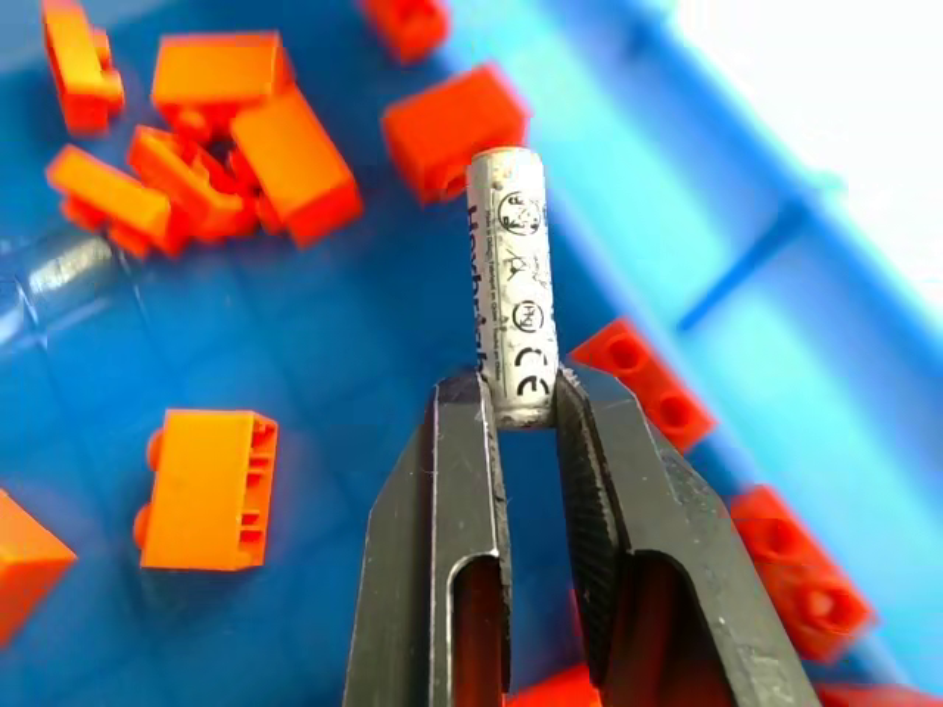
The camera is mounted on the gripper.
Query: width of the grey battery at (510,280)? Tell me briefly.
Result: The real-world width of the grey battery at (510,280) is close to 1.3 centimeters.
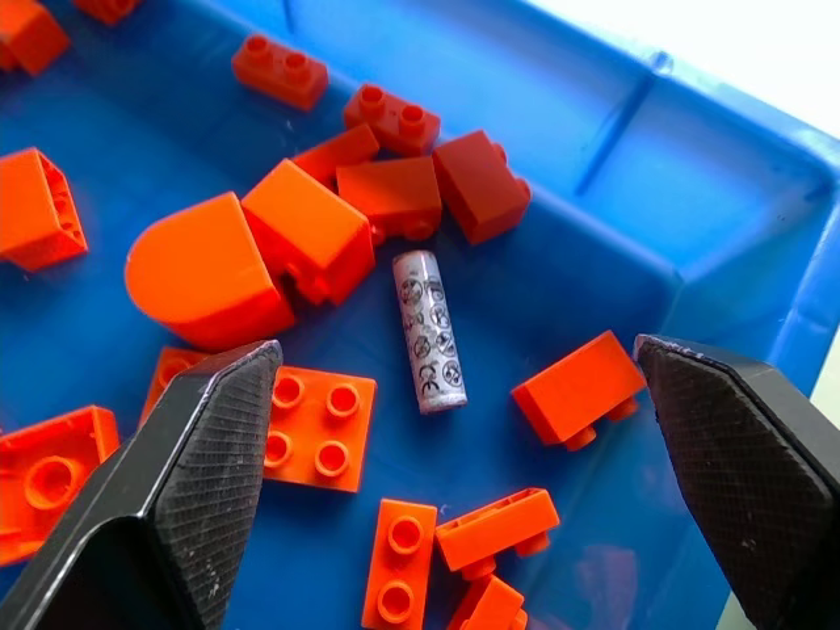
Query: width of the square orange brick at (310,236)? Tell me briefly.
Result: The real-world width of the square orange brick at (310,236) is close to 4.2 centimeters.
